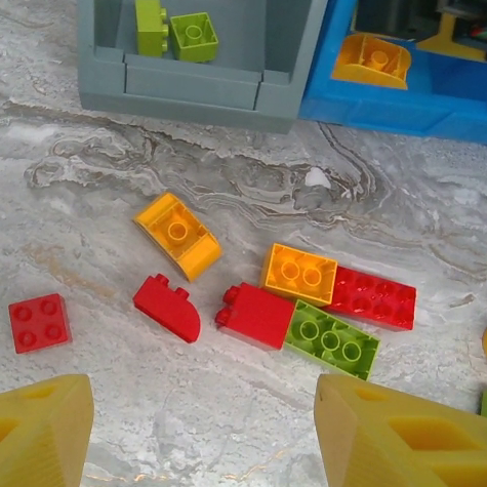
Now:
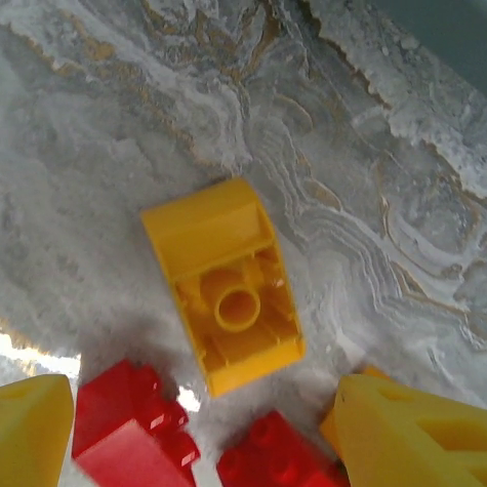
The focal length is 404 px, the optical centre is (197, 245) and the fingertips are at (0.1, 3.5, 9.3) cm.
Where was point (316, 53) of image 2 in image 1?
[174, 144]
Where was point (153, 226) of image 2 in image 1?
[135, 217]
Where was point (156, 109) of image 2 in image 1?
[123, 185]
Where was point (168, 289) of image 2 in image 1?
[154, 246]
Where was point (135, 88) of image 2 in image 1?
[114, 181]
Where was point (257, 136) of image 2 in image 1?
[165, 179]
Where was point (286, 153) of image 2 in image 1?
[180, 180]
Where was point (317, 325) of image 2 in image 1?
[231, 243]
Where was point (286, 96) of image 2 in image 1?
[170, 162]
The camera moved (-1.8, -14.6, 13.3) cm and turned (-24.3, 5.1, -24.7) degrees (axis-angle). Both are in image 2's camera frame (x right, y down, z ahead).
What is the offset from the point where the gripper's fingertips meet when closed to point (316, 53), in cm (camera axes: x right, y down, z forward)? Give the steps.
Match in image 1: (174, 144)
Lens distortion: small
Corrected for the turn = (174, 144) rotated by (24.3, -5.1, 24.7) degrees = (227, -79)
Disparity in y = -79 − 53 = -132 px
Pixels from centre = -79 − 245 = -324 px
Depth = (focal length × move down − pixels from centre × move ahead) ÷ disparity = (404 × (-14.6) − (-324) × 13.3) ÷ (-132) = (-5898.4 − (-4309.2)) ÷ (-132) = -1589.2 ÷ (-132) = 12.0 cm
Right of the camera = (x − centre x) × depth ÷ focal length = (316 − 197) × 12.0 ÷ 404 = 3.5 cm
Down from the camera = (y − centre y) × depth ÷ focal length = (53 − 245) × 12.0 ÷ 404 = -5.7 cm
From the fingertips = (right, down, depth) − fingertips = (3.5, -5.7, 12.0) − (0.1, 3.5, 9.3) = (3.4, -9.2, 2.7) cm
If I closed now, would that point be between the fingertips? no
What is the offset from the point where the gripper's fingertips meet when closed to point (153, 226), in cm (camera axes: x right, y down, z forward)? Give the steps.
Match in image 1: (135, 217)
Lens distortion: small
Corrected for the turn = (135, 217) rotated by (24.3, -5.1, 24.7) degrees = (148, -7)
Disparity in y = -7 − 226 = -233 px
Pixels from centre = -7 − 245 = -252 px
Depth = (focal length × move down − pixels from centre × move ahead) ÷ disparity = (404 × (-14.6) − (-252) × 13.3) ÷ (-233) = (-5898.4 − (-3351.6)) ÷ (-233) = -2546.8 ÷ (-233) = 10.9 cm
Right of the camera = (x − centre x) × depth ÷ focal length = (153 − 197) × 10.9 ÷ 404 = -1.2 cm
Down from the camera = (y − centre y) × depth ÷ focal length = (226 − 245) × 10.9 ÷ 404 = -0.5 cm
From the fingertips = (right, down, depth) − fingertips = (-1.2, -0.5, 10.9) − (0.1, 3.5, 9.3) = (-1.3, -4.0, 1.6) cm
If I closed now, would that point be between the fingertips? no
